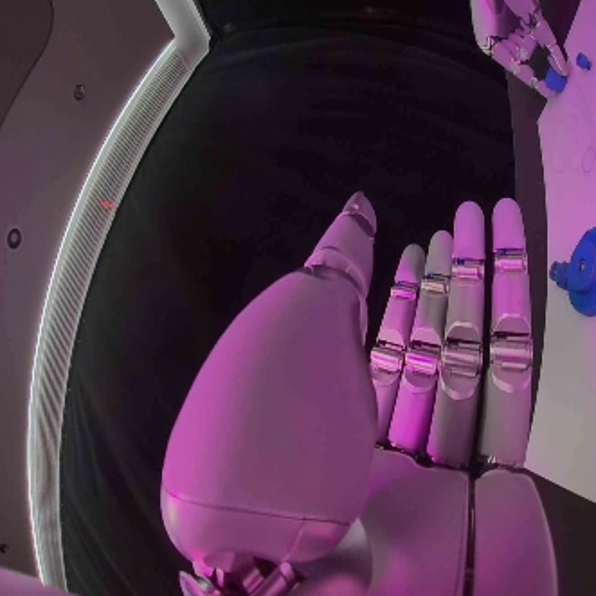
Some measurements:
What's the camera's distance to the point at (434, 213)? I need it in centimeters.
about 53.8 centimeters
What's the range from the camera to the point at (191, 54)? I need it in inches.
about 50.6 inches
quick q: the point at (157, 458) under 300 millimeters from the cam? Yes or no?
no
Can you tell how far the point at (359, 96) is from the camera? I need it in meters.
about 0.720 meters
